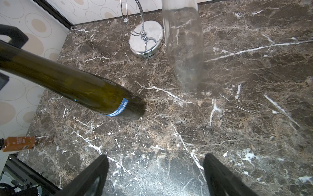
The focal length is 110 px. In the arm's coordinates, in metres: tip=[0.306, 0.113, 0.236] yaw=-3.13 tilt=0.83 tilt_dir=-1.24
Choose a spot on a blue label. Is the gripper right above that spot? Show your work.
Blue label: at (118, 108)
Spot straight below the gripper: (184, 143)
Gap right in the image ≈ -0.125 m
Gap up in the image ≈ 0.071 m
Image right, in the arm's axes = (cos(yaw), sin(yaw)) = (cos(-3.13), sin(-3.13)) = (-1.000, -0.012)
Image up, in the arm's axes = (-sin(yaw), cos(yaw)) = (0.012, -1.000)
Move = gap right × image right + gap up × image up = -0.125 × (-1.000, -0.012) + 0.071 × (0.012, -1.000) = (0.126, -0.069) m
Target = tip + move = (0.306, 0.113) + (0.126, -0.069) = (0.432, 0.044) m
Distance to move = √(0.126² + (-0.069)²) = 0.144 m
Lined up (within 0.02 m)? 0.144 ≥ 0.02, so no
